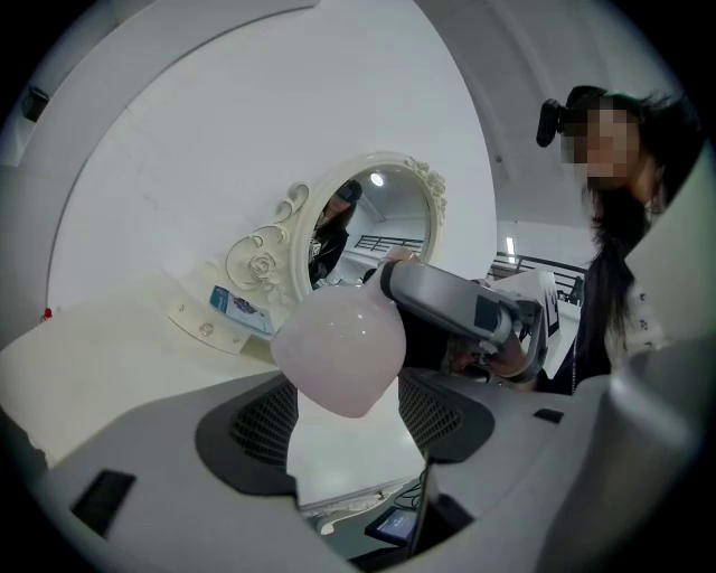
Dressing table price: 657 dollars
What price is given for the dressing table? 657 dollars
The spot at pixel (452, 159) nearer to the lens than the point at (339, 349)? no
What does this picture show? It shows a pale pink, shiny rounded object beside a grey mechanical device in front of an ornate white mirror, with a person on the right.
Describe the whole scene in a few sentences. A fisheye view shows a glossy pale pink rounded object in front of a white dressing table with an ornate oval mirror. A grey mechanical arm or gripper reaches in from the right beside the pink object, and grey and black equipment fills the foreground. A person with long dark hair and a head-mounted device is at the right, their face blurred out, and the mirror reflects a person in a dark cap.
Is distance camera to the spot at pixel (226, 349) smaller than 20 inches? yes
